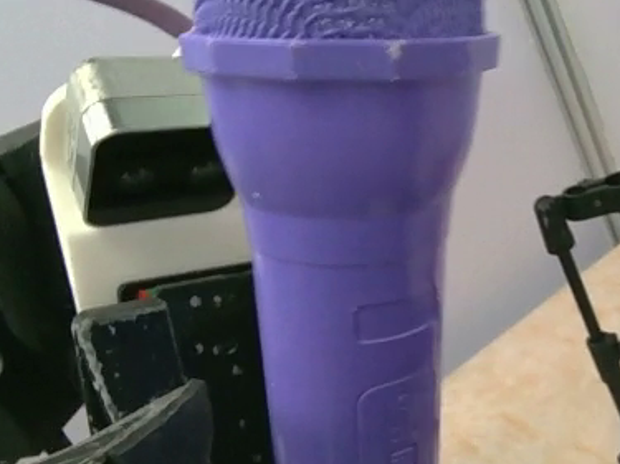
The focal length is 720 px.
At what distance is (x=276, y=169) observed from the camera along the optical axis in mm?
112

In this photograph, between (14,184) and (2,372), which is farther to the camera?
(2,372)

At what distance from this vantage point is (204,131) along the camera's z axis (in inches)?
7.28

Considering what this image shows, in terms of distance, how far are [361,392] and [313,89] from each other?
5.2 cm

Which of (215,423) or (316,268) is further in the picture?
(215,423)

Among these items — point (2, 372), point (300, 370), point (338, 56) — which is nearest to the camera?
point (338, 56)

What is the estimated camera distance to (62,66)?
73.2 cm

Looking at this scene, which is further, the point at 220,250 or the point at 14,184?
the point at 14,184

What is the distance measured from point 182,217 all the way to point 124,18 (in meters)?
0.583

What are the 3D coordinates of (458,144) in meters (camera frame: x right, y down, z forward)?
(0.024, -0.014, 0.116)

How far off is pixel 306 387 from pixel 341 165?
41 mm

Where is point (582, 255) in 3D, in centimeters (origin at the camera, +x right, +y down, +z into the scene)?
(38.2, 3.0, 95.8)

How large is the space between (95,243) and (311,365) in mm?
99

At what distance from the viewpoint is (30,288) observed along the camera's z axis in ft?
0.883

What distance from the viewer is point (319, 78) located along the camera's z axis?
10.4cm

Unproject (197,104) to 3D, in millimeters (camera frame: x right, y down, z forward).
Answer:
(-26, -31, 187)

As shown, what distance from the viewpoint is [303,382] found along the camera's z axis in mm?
125

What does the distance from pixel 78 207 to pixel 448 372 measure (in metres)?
0.777

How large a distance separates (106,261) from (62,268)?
6.8 cm

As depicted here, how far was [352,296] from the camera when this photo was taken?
0.118 metres

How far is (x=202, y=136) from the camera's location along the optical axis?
18.6 cm

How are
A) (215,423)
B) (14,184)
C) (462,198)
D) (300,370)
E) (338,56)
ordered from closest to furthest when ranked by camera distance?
(338,56), (300,370), (215,423), (14,184), (462,198)

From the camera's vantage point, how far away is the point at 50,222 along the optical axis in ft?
0.849
